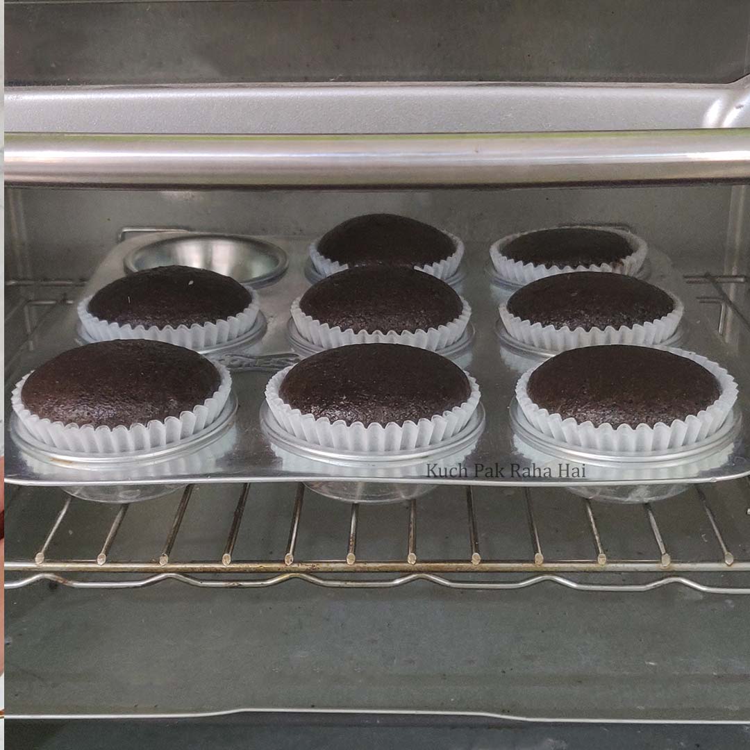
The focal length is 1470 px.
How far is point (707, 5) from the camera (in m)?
0.540
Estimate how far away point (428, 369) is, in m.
0.489
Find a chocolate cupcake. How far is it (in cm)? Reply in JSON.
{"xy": [121, 396], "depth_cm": 48.1}
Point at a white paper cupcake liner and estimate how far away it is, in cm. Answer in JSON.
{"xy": [641, 430], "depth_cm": 46.3}
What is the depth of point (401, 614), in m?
0.518
